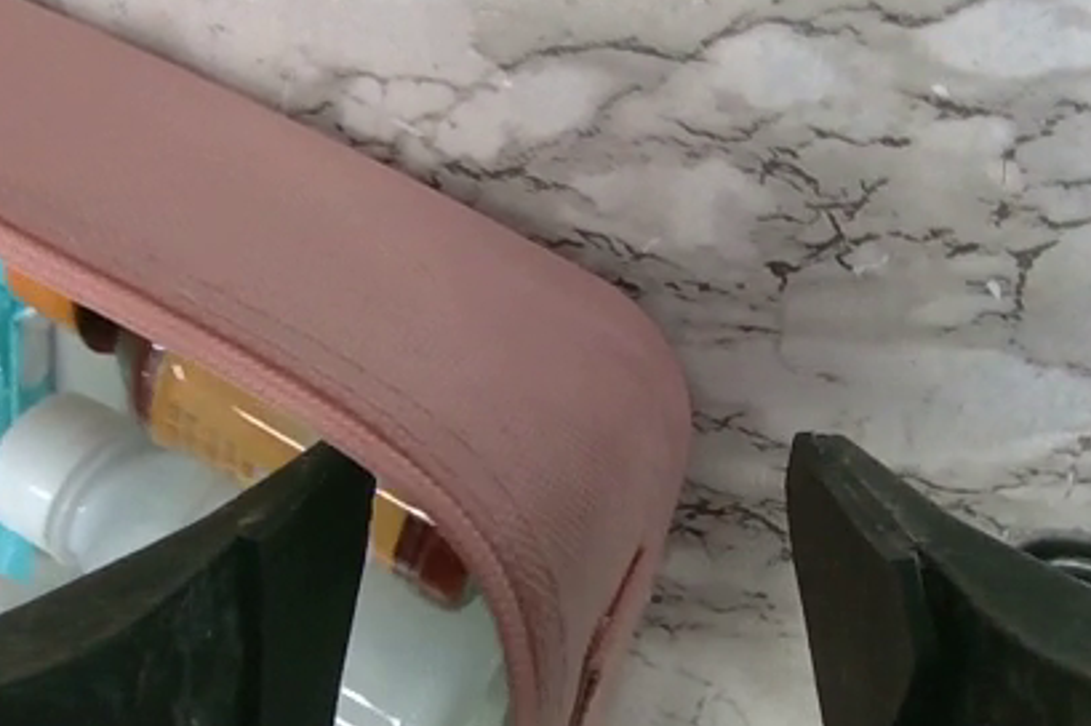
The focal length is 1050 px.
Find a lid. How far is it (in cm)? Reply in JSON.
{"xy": [73, 431], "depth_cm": 19.9}
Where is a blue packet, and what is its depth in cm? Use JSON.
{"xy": [14, 337], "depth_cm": 22.2}
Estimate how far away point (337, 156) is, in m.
0.18
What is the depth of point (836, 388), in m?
0.19
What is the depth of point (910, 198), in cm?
18.0
